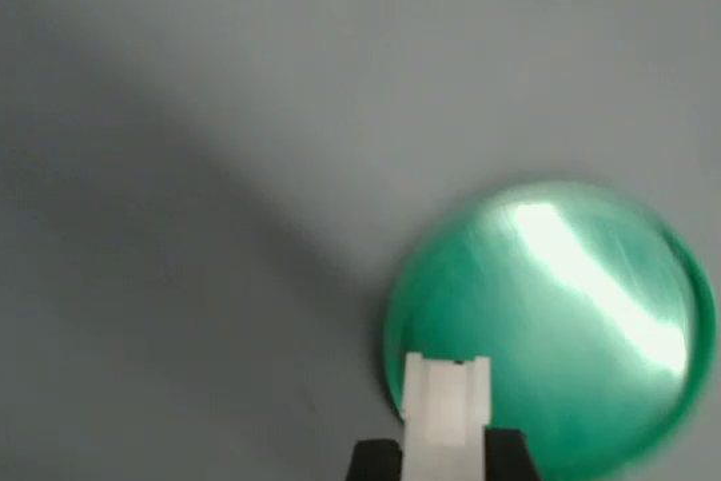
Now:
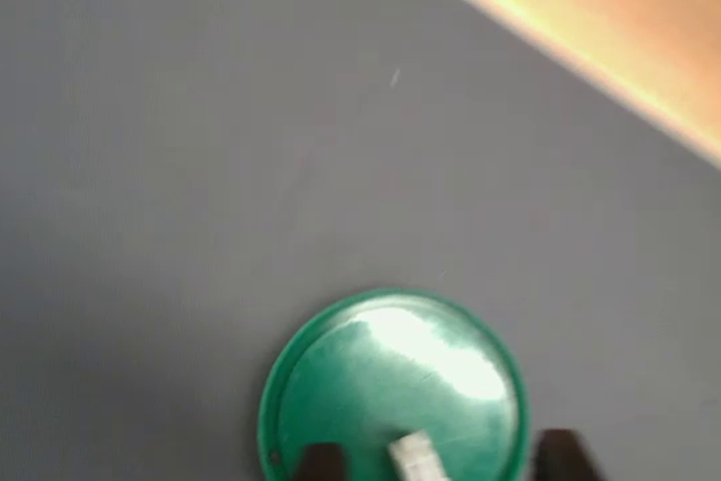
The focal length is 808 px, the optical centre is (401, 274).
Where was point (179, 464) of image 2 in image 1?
[285, 336]
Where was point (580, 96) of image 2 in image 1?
out of view
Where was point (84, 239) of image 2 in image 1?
[214, 31]
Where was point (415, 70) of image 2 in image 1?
out of view
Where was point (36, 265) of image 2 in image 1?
[146, 53]
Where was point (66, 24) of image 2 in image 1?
out of view
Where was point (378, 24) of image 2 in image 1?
out of view
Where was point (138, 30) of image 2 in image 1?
out of view
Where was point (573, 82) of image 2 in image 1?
out of view
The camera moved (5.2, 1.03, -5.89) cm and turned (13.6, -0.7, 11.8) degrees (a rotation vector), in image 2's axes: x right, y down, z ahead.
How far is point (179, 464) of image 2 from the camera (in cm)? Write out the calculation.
Match in image 1: (285, 336)
Lens distortion: small
Corrected for the turn = (285, 336) rotated by (-13.6, 0.7, -11.8) degrees = (326, 558)
Parallax in x = 326 - 179 = 147 px
Pixels from centre = 326 - 401 = -75 px
Depth = (focal length * move right - pixels from centre * move ahead) / parallax = (808 * 5.2 - (-75) * (-5.89)) / 147 = (4201.6 - 441.75) / 147 = 3759.85 / 147 = 25.6 cm
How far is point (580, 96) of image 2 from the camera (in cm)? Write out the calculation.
Match in image 1: out of view, so can't triangulate
Depth by eye ~ 27.1 cm
